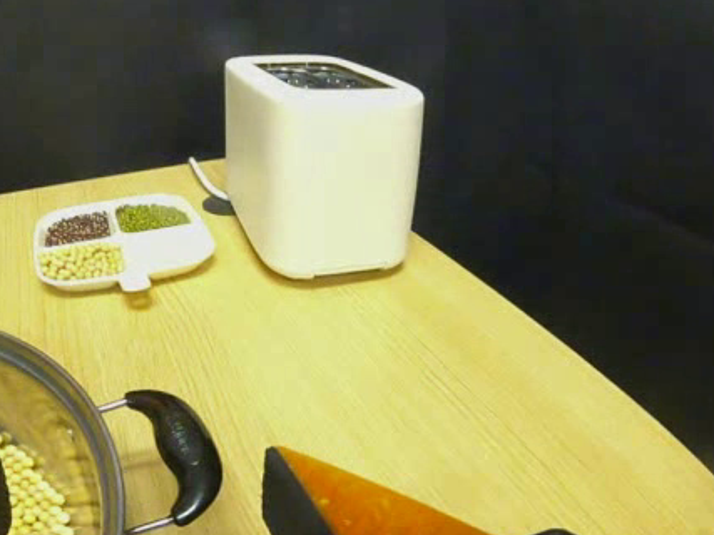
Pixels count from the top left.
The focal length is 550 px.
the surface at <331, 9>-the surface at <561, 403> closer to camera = surface at <561, 403>
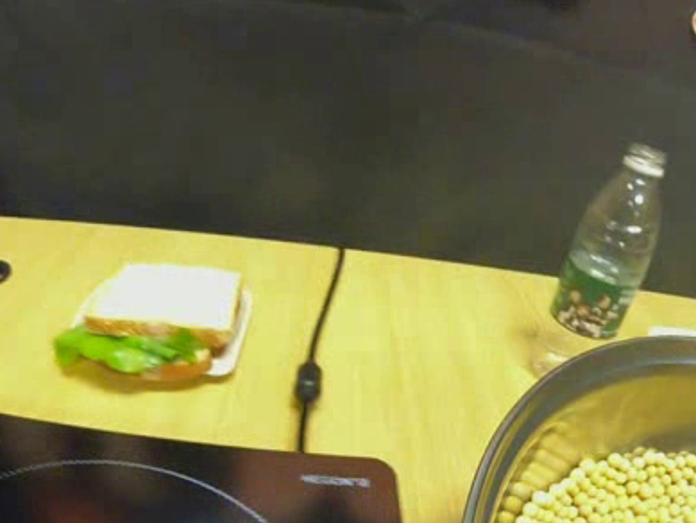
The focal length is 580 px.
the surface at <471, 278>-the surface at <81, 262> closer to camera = surface at <81, 262>
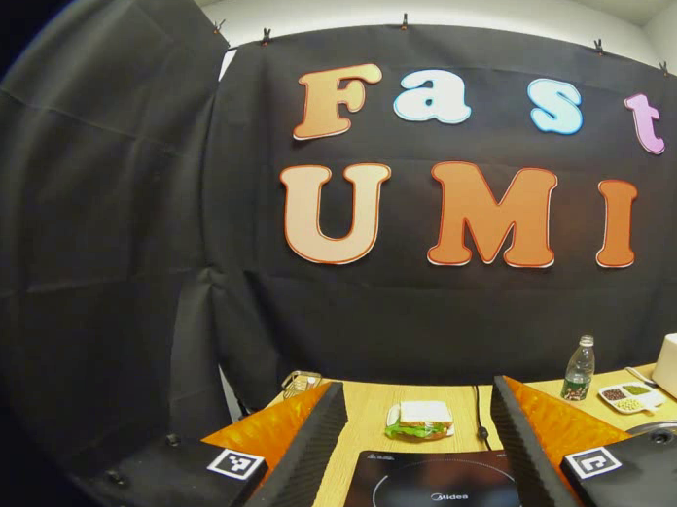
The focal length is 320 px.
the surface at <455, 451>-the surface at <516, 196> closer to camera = surface at <455, 451>
